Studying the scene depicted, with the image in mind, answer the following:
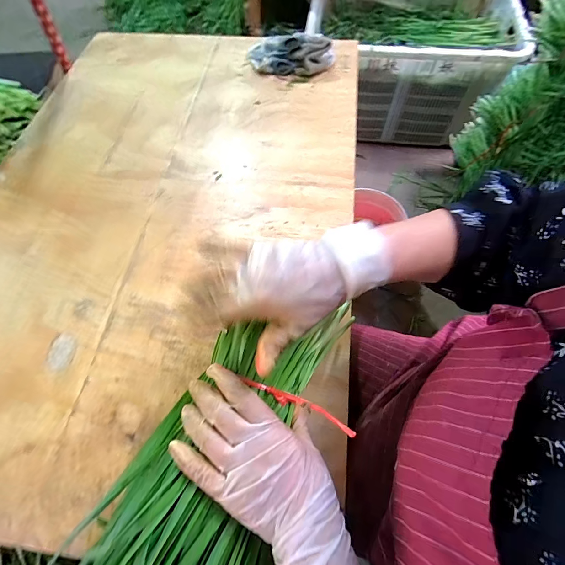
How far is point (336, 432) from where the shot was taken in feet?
1.09

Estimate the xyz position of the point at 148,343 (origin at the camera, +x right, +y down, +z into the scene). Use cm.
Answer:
(-16.6, 7.5, 38.5)

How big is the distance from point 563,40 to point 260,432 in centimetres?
106.5

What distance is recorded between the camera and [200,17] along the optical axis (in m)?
1.55

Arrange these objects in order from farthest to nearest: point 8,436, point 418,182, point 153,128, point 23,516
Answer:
point 418,182, point 153,128, point 8,436, point 23,516

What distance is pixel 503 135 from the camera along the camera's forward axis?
85.9 cm

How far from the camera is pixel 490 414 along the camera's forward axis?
18.6 cm

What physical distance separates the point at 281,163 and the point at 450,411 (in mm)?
434

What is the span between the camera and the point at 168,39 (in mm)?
697

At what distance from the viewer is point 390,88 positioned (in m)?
1.11

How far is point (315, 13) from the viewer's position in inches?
43.10

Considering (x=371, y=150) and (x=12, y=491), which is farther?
(x=371, y=150)

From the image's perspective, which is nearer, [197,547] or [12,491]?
[197,547]

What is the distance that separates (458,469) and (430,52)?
120.1 centimetres

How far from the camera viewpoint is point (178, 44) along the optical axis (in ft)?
2.25

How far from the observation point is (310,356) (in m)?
0.30

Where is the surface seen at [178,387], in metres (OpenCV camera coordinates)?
(-0.120, 0.121, 0.359)

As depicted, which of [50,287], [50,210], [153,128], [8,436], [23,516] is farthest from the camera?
[153,128]

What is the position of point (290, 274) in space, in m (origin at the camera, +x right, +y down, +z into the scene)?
(0.007, -0.006, 0.252)

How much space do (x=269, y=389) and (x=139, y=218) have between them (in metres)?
0.35

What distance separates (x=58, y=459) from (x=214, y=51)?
76.5 centimetres

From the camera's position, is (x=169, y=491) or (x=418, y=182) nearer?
(x=169, y=491)

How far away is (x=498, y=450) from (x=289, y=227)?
353 millimetres
